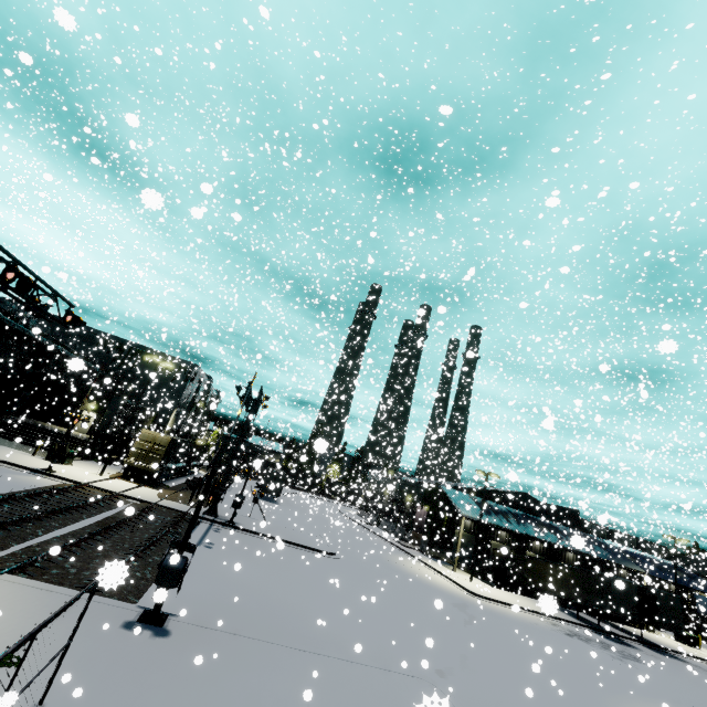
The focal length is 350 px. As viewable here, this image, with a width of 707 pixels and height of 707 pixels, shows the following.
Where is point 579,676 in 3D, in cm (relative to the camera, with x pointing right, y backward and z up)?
(1078, -1688, -1542)

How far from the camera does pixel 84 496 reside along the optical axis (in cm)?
2047

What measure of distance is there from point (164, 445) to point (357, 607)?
21949 mm

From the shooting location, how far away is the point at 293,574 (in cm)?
1859

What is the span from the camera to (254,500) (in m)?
30.2

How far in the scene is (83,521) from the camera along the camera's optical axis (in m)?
16.5

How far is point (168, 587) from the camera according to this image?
9.45 metres

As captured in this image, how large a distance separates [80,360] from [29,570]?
39.7ft

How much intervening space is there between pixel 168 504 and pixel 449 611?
772 inches

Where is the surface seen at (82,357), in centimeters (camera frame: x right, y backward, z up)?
(-3460, -4509, -49)

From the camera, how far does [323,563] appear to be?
22.9 meters

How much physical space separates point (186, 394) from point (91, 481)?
40.2m

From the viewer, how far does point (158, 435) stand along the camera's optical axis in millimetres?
30672

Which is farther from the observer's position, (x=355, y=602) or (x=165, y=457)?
(x=165, y=457)

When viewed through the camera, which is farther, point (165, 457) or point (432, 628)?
point (165, 457)

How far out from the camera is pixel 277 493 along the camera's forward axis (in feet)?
147

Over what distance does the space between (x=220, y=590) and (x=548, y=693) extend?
1342 centimetres

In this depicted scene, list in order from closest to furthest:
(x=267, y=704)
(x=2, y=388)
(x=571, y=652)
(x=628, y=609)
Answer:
1. (x=267, y=704)
2. (x=571, y=652)
3. (x=628, y=609)
4. (x=2, y=388)

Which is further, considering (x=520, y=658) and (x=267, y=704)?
(x=520, y=658)

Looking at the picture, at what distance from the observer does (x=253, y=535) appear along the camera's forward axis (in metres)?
24.5

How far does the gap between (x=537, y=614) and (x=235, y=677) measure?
96.6ft

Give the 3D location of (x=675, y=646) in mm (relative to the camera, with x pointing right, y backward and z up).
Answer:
(29549, -32438, -26913)

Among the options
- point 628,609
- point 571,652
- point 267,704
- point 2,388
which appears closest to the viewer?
point 267,704
